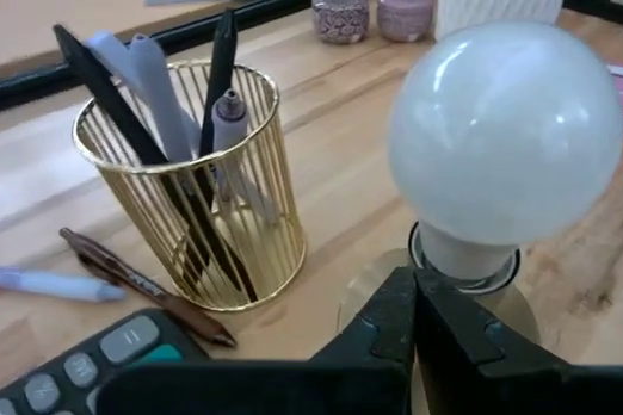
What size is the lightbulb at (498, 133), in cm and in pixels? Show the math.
Physical size ≈ 6.0 cm
Edge pixels: (440, 42), (559, 229)
Apparent size = √((559 - 440)² + (229 - 42)²) = 222 px
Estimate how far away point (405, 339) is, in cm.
6.5
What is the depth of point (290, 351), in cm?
19.3
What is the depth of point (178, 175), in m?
0.135
